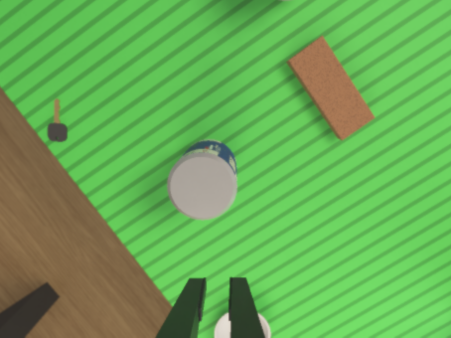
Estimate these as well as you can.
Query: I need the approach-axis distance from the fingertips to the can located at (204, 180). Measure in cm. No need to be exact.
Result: Roughly 20 cm.
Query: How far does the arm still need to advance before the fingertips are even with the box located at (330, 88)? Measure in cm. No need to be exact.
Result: Roughly 29 cm.
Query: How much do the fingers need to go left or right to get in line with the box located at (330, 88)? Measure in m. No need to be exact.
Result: Right: 0.12 m.
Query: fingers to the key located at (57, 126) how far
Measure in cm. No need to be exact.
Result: Roughly 38 cm.
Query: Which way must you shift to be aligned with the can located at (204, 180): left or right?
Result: Left.
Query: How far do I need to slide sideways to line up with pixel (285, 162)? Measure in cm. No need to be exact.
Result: Right: 7 cm.
